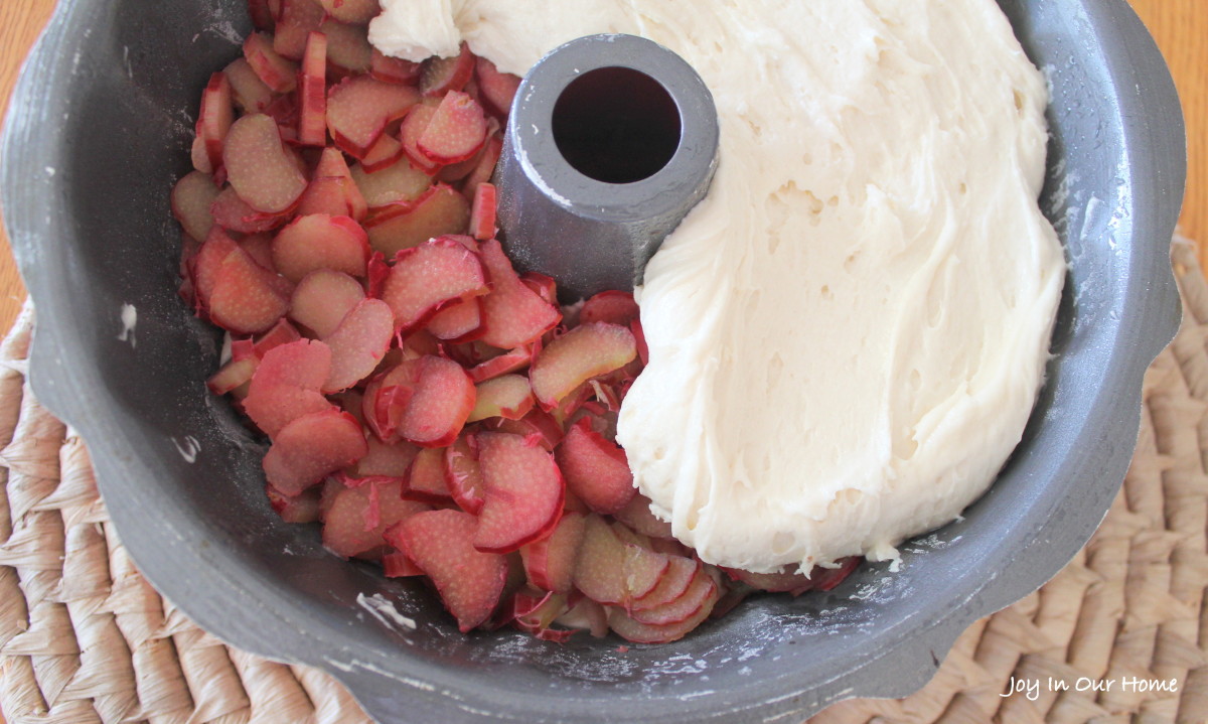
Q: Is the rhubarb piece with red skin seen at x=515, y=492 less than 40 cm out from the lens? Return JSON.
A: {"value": true}
